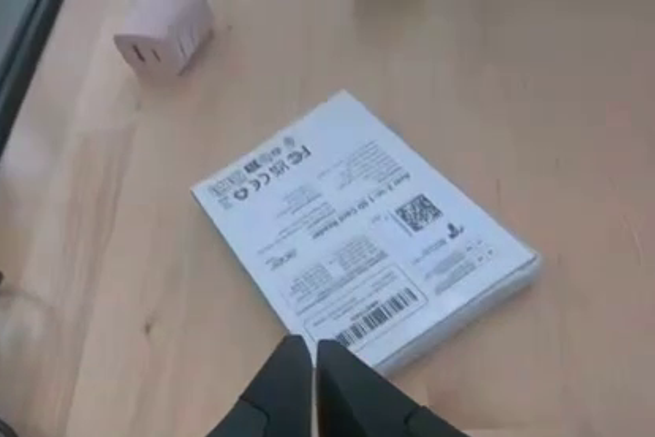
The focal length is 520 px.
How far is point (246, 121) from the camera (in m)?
0.26
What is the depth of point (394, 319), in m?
0.17
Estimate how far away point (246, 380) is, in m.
0.19
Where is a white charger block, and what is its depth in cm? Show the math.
Location: (166, 32)
Opposite edges: (114, 39), (208, 39)
Size in the image = 208 - 114 = 94 px
True size ≈ 5.3 cm
Distance from the camera = focal length * true size / size in the image = 520 * 5.3 / 94 = 29.3 cm
